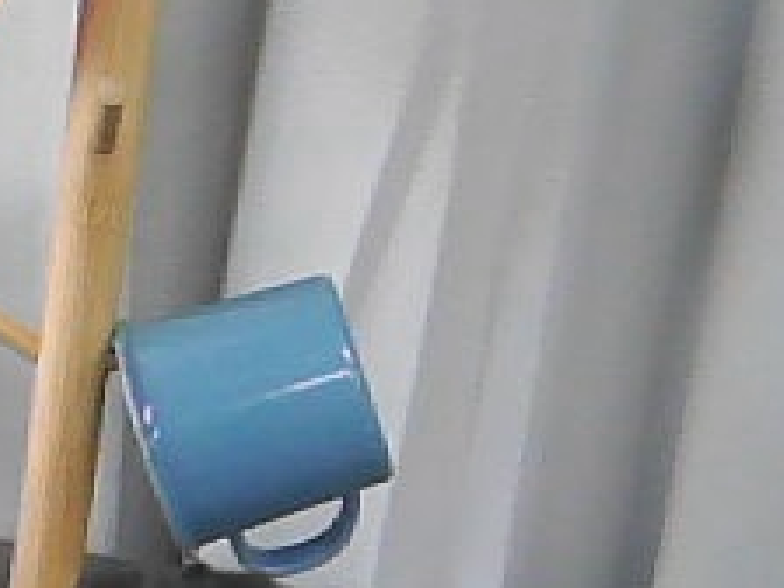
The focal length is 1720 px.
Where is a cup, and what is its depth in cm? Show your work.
Position in the image: (246, 390)
Opposite edges: (150, 469), (370, 399)
Apparent size = sqrt((370 - 150)**2 + (469 - 399)**2) = 231 px
Actual size ~ 6.7 cm
Depth = focal length * actual size / apparent size = 1720 * 6.7 / 231 = 49.9 cm
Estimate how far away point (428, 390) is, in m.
0.664
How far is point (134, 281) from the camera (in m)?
0.693
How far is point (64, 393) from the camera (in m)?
0.516
